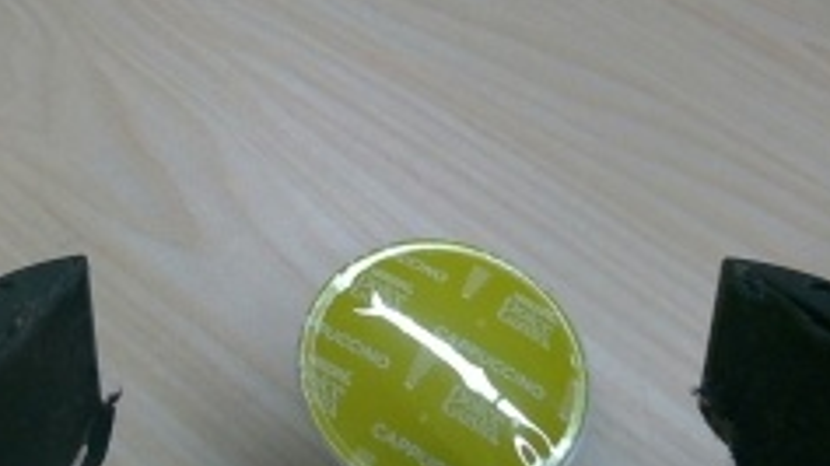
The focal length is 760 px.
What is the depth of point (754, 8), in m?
0.254
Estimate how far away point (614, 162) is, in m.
0.213
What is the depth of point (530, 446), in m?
0.131
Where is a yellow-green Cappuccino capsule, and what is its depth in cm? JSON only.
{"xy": [443, 359], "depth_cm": 13.7}
